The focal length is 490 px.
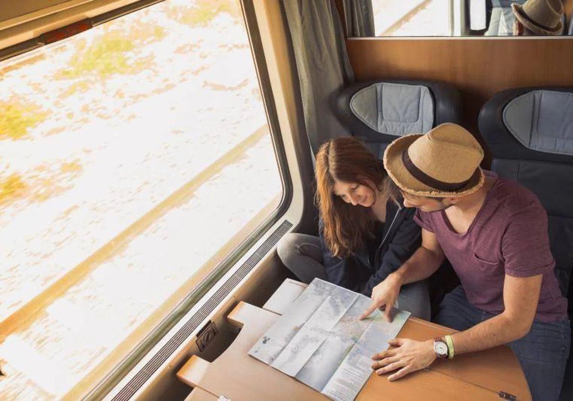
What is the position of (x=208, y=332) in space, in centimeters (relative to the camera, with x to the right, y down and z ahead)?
(-36, 61, 226)

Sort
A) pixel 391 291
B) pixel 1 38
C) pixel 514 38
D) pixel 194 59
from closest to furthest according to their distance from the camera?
pixel 1 38, pixel 391 291, pixel 514 38, pixel 194 59

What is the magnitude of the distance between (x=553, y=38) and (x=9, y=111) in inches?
90.9

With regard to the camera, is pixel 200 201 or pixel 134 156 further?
pixel 200 201

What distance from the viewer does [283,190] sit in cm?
306

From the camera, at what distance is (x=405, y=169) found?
1.64 metres

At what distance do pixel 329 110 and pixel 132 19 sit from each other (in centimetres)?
118

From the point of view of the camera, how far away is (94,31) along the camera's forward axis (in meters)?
2.00

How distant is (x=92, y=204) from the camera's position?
8.07 ft

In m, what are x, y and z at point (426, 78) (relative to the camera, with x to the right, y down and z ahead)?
(0.75, -0.66, 2.64)

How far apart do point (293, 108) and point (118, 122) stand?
0.97 m

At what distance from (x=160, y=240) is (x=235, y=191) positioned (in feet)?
2.13

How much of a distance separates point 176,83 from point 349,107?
37.3 inches

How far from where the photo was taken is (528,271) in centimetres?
157

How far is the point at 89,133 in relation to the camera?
7.54ft

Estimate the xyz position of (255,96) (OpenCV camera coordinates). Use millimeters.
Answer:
(-181, -612, 2881)

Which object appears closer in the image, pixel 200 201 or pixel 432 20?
pixel 432 20

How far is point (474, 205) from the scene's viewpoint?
1.70 meters

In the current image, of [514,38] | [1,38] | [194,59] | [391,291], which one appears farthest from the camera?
[194,59]

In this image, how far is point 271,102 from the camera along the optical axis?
2.78 meters

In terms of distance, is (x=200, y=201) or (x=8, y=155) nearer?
(x=8, y=155)

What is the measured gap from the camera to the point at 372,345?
5.73ft

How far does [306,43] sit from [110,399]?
6.48 ft
